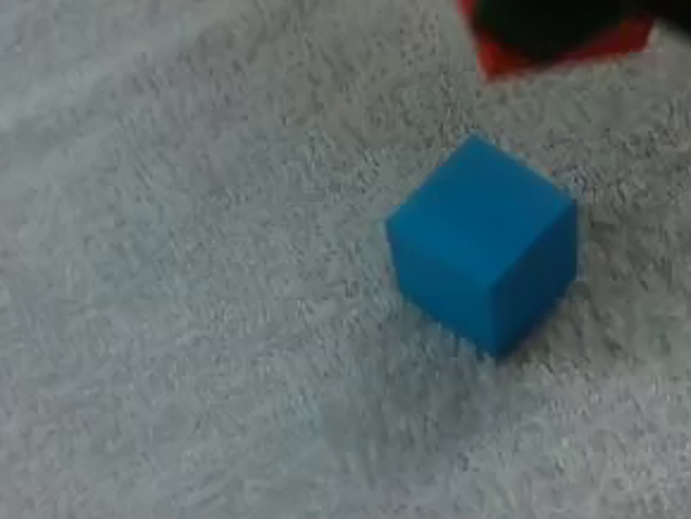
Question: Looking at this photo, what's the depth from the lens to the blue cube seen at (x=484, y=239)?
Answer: 0.362 m

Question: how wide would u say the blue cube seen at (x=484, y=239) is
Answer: 0.047 m

